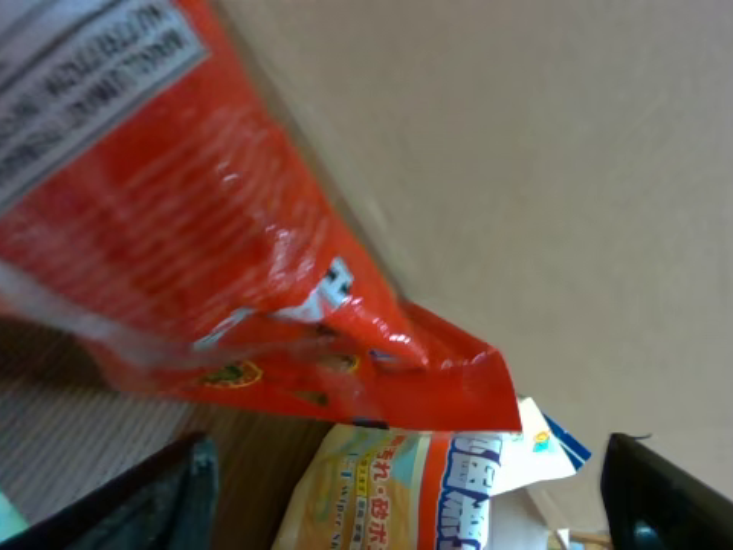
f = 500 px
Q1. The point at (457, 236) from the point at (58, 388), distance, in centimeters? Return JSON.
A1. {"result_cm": 21.3}

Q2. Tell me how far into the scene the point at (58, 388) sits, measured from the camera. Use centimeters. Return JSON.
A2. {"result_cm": 14.2}

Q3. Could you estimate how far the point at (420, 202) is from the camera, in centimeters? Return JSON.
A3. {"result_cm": 28.7}

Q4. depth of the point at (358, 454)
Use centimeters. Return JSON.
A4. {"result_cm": 19.4}

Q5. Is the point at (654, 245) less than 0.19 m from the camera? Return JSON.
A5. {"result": false}

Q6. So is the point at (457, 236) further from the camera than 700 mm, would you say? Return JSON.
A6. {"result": false}

